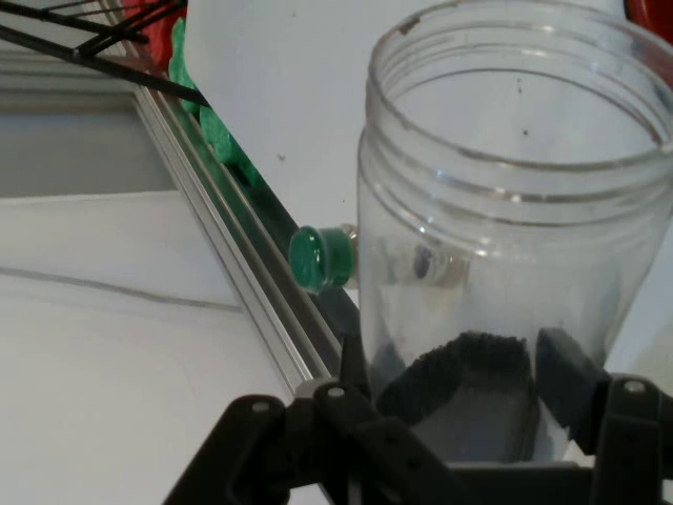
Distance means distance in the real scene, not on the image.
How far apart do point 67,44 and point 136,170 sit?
16.37 inches

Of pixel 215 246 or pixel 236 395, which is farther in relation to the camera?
pixel 215 246

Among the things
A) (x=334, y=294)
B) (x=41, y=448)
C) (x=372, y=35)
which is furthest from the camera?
(x=334, y=294)

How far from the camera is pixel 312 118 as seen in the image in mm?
537

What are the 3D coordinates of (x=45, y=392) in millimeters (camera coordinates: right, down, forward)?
(-283, 136, 626)

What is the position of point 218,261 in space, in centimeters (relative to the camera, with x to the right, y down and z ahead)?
(-15.1, 1.0, 81.5)

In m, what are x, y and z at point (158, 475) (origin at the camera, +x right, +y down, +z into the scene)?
(-0.160, 0.200, 0.580)

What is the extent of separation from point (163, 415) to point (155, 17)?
548 millimetres

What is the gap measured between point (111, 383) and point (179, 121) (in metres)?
0.47

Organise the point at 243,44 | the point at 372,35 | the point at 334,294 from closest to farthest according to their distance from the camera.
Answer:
the point at 372,35
the point at 243,44
the point at 334,294

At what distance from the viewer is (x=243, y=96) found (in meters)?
0.66

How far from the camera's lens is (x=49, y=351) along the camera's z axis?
66.9 centimetres

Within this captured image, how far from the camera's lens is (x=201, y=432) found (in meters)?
0.62

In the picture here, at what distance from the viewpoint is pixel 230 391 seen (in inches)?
26.35

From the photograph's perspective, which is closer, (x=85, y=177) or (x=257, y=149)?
(x=257, y=149)

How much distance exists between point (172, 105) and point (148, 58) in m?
0.15

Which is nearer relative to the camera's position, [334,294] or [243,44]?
[243,44]

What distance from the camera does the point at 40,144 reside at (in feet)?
3.20

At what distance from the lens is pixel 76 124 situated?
3.424 ft

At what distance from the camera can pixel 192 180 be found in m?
0.88

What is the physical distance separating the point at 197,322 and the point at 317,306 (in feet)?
0.50

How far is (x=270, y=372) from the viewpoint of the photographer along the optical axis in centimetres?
69.5

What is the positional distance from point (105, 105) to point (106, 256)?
415 millimetres
